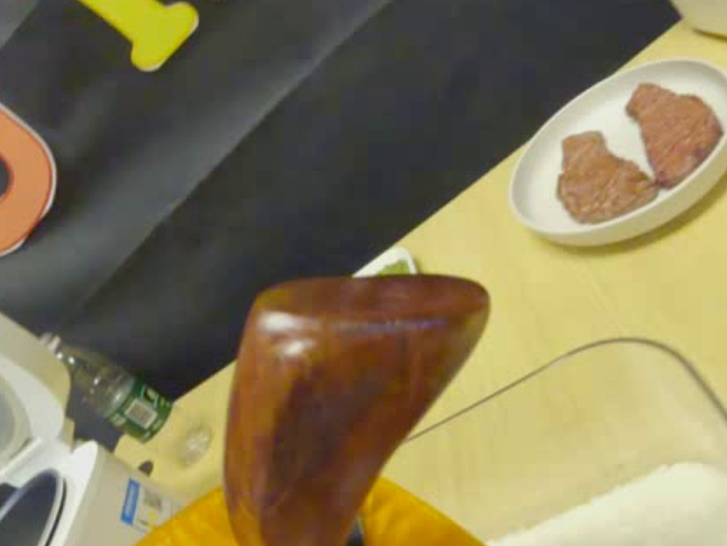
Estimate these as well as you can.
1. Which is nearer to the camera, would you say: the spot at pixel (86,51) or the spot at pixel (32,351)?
spot at pixel (32,351)
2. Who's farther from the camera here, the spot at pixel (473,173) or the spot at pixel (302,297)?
spot at pixel (473,173)
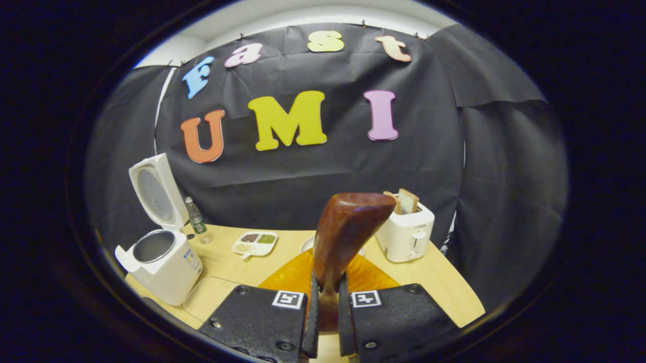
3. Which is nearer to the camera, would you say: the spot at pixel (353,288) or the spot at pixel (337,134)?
spot at pixel (353,288)
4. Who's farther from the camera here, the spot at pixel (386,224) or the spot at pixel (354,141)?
spot at pixel (354,141)
